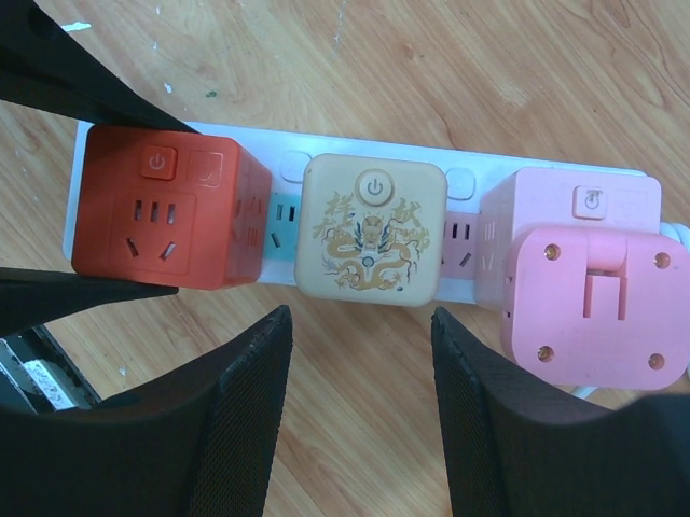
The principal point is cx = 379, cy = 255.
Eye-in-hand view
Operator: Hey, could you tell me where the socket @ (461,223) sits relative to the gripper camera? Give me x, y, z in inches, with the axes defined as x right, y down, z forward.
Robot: [1.5, -0.6, 8.7]
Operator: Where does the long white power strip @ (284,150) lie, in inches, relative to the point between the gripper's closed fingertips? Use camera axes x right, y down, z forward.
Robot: [-1.7, -2.8, 3.3]
